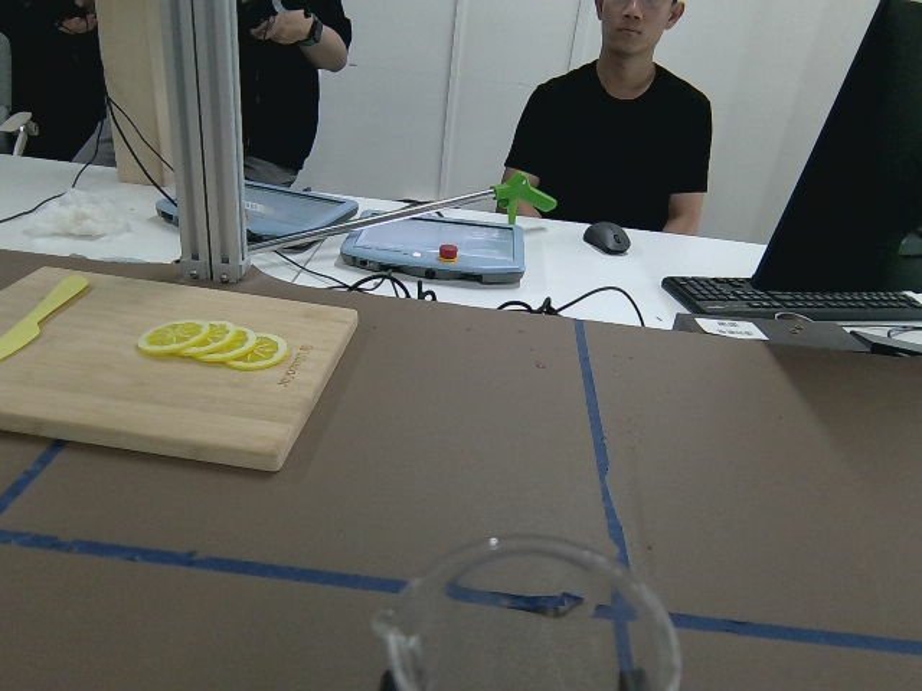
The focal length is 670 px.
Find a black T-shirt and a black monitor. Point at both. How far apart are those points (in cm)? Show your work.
Black T-shirt: at (610, 157), depth ≈ 160.2 cm
Black monitor: at (850, 226), depth ≈ 75.9 cm
Difference across the image ≈ 32.6 cm
Depth difference = 160.2 - 75.9 = 84.3 cm
Total distance = √(difference across the image² + depth difference²) = √(32.6² + 84.3²) = 90.4 cm
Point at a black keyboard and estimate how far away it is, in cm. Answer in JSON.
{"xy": [702, 295], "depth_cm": 106.6}
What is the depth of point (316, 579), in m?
0.396
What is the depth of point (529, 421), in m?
0.562
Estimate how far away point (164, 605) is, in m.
0.369
